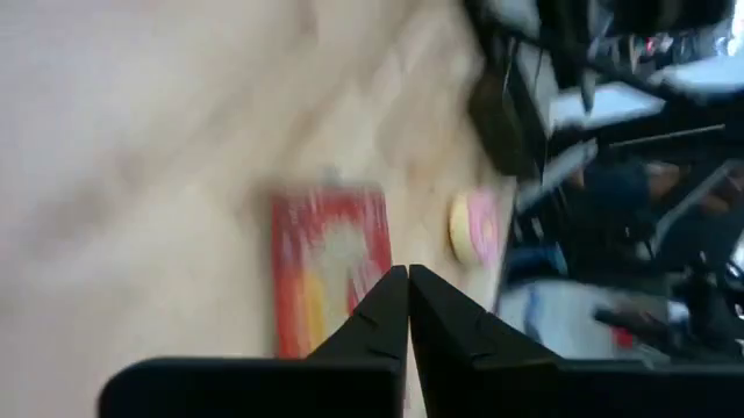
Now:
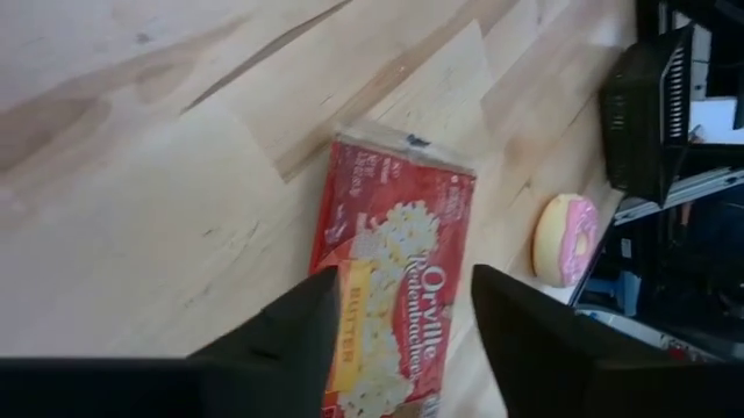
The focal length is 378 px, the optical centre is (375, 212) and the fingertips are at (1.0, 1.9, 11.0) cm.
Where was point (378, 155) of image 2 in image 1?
[305, 197]
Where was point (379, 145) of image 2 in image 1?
[305, 192]
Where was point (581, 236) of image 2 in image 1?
[486, 222]
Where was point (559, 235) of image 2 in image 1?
[467, 225]
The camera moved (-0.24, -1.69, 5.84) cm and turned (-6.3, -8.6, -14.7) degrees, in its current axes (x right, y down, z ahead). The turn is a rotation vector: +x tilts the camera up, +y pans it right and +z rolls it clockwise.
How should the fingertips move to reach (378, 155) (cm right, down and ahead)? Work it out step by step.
In image 1: (305, 197)
Lens distortion: small
Corrected for the turn = (305, 197) rotated by (6.3, 8.6, 14.7) degrees = (373, 146)
Parallax in y = 146 − 155 = -9 px, too small to triangulate
Depth ≈ 16.5 cm
Right of the camera = (x − centre x) × depth ÷ focal length = (378 − 375) × 16.5 ÷ 378 = 0.1 cm
Down from the camera = (y − centre y) × depth ÷ focal length = (155 − 212) × 16.5 ÷ 378 = -2.5 cm
From the fingertips = (right, down, depth) − fingertips = (0.1, -2.5, 16.5) − (1.0, 1.9, 11.0) = (-0.9, -4.4, 5.5) cm
Between the fingers? no
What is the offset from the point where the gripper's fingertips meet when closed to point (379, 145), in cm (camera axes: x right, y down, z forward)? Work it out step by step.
In image 1: (305, 192)
Lens distortion: small
Corrected for the turn = (305, 192) rotated by (6.3, 8.6, 14.7) degrees = (374, 141)
Parallax in x = 374 − 379 = -5 px, too small to triangulate
Depth ≈ 18.4 cm
Right of the camera = (x − centre x) × depth ÷ focal length = (379 − 375) × 18.4 ÷ 378 = 0.2 cm
Down from the camera = (y − centre y) × depth ÷ focal length = (145 − 212) × 18.4 ÷ 378 = -3.3 cm
From the fingertips = (right, down, depth) − fingertips = (0.2, -3.3, 18.4) − (1.0, 1.9, 11.0) = (-0.8, -5.2, 7.4) cm
Between the fingers? no
